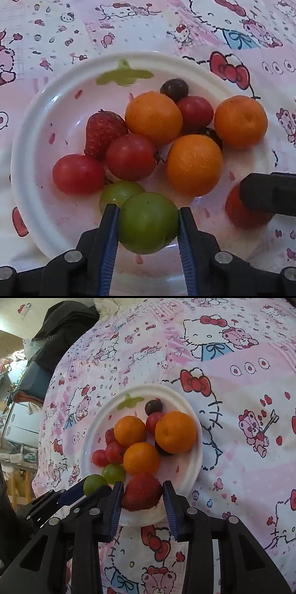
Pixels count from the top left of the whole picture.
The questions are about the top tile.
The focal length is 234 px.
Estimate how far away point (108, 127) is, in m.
0.161
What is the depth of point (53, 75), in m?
0.180
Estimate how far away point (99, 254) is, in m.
0.079
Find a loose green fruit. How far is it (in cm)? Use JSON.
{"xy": [121, 193], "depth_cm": 14.3}
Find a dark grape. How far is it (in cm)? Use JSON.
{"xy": [174, 89], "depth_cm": 19.6}
